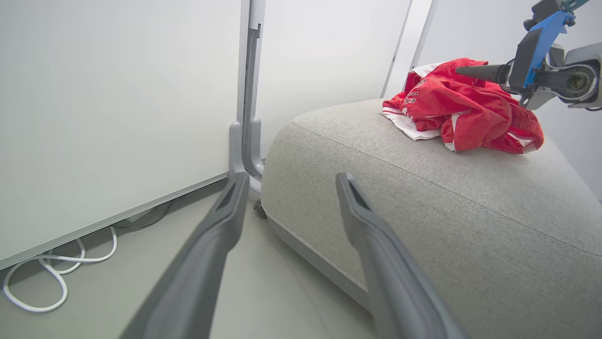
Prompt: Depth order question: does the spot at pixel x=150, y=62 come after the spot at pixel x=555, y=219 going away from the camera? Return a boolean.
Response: true

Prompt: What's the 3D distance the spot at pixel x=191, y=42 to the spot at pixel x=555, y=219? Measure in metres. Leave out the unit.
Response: 0.662

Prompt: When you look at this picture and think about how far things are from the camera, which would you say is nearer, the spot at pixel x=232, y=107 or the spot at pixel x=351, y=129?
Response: spot at pixel x=351, y=129

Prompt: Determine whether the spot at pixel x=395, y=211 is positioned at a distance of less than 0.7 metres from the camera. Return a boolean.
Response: true

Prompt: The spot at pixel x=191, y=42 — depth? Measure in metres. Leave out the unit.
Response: 0.483

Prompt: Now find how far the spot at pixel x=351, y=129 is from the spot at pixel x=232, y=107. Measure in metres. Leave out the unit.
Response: 0.374

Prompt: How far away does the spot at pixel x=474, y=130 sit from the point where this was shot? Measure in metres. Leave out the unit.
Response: 0.313

